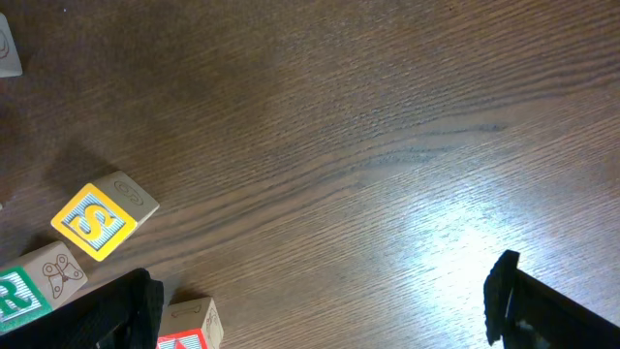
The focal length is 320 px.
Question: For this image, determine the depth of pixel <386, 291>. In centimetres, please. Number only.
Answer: 21.2

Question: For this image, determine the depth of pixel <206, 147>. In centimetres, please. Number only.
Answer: 18.2

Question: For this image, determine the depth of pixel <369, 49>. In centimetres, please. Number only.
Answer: 17.8

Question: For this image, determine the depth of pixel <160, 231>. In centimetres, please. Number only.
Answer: 18.9

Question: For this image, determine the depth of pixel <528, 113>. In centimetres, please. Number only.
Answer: 19.4

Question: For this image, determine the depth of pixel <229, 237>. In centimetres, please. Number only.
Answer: 19.4

